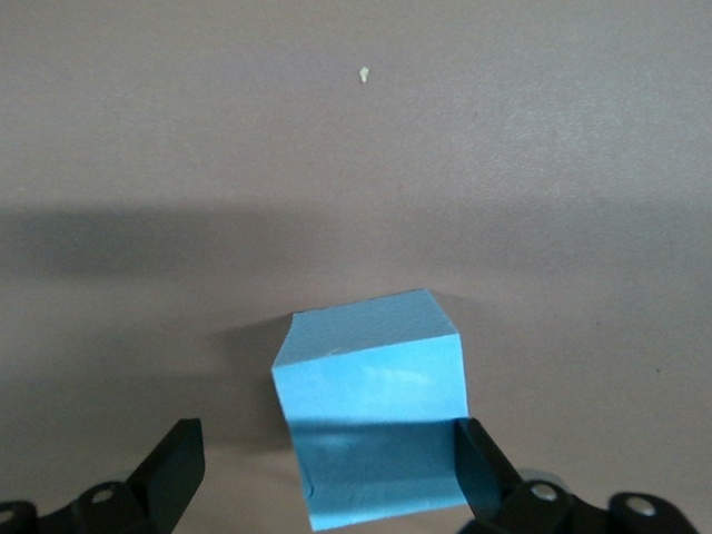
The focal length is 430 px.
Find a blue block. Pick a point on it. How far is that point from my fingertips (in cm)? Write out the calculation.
Where the fingertips would meet: pixel (330, 425), depth ≈ 16.4 cm
Blue block: pixel (369, 373), depth ≈ 13.5 cm
Ahead = object depth - fingertip depth = 13.5 - 16.4 = -2.9 cm
Right of the fingertips ≈ 1.4 cm
Down from the fingertips ≈ -2.7 cm
Distance = √(ahead² + right² + down²) = √((-2.9)² + 1.4² + (-2.7)²) = 4.2 cm
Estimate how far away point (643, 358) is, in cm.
19.6
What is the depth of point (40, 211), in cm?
17.6
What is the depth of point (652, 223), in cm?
18.4
